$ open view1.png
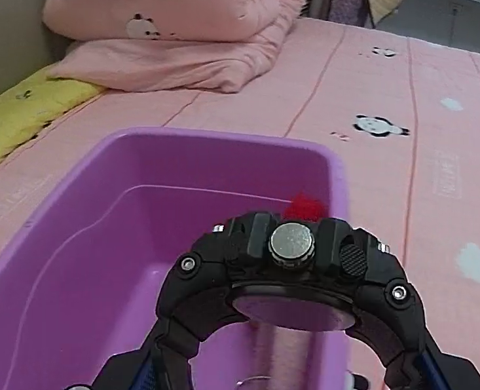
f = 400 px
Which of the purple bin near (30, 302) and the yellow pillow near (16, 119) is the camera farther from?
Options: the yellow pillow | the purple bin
the yellow pillow
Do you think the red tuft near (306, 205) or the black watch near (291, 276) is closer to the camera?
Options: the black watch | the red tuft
the black watch
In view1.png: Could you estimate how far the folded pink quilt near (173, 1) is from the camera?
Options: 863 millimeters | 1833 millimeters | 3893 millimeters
863 millimeters
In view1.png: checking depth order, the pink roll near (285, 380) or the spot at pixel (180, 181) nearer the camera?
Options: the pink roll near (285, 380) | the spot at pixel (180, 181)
the pink roll near (285, 380)
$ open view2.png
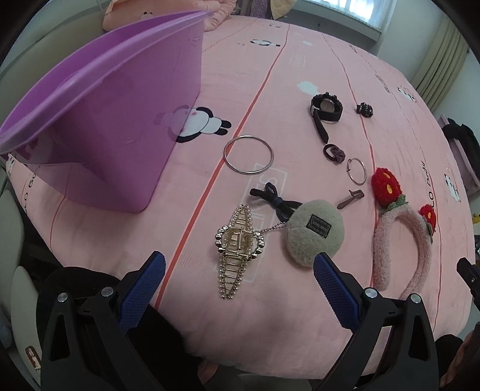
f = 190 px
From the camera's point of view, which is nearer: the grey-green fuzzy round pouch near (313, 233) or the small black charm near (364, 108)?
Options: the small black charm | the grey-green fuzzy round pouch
the grey-green fuzzy round pouch
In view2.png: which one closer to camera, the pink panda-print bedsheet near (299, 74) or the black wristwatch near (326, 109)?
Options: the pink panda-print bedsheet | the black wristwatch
the black wristwatch
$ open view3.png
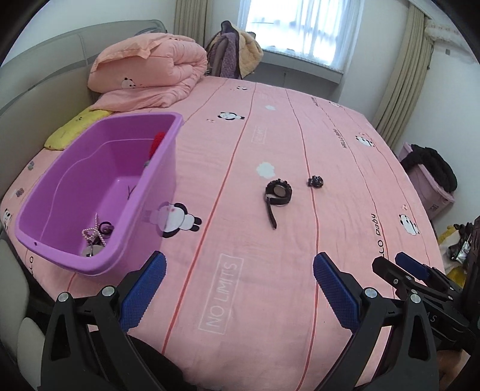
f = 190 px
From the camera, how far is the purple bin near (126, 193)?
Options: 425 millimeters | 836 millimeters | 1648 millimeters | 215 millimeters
425 millimeters
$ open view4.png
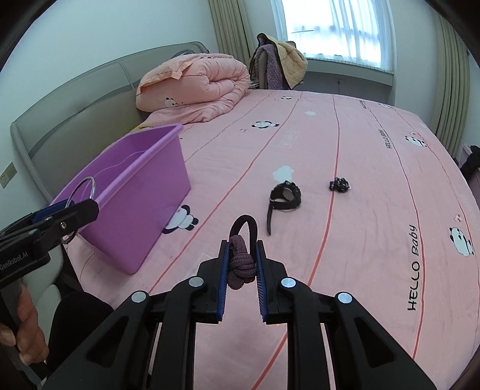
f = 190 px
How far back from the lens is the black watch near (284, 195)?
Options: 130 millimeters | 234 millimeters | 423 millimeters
423 millimeters
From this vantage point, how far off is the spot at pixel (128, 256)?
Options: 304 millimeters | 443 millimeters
304 millimeters
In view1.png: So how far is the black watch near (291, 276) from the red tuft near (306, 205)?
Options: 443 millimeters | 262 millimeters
262 millimeters
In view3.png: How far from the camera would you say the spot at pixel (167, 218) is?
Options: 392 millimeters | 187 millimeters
392 millimeters
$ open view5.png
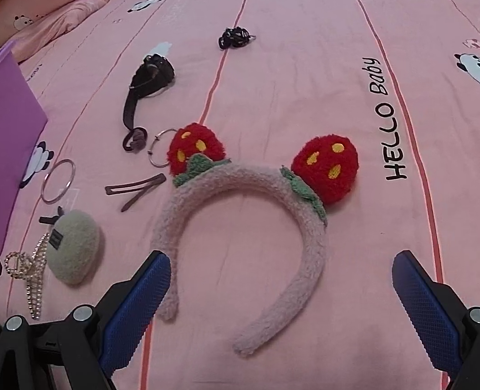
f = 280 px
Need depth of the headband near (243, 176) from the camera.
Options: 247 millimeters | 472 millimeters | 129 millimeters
247 millimeters
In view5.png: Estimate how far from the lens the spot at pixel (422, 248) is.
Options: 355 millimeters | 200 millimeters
200 millimeters
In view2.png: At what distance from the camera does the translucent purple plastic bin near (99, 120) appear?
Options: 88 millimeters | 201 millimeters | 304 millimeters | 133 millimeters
88 millimeters
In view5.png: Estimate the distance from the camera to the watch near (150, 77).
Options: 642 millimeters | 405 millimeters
405 millimeters
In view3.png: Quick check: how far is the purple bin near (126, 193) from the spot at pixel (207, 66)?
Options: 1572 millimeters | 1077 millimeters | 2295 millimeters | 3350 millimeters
1572 millimeters
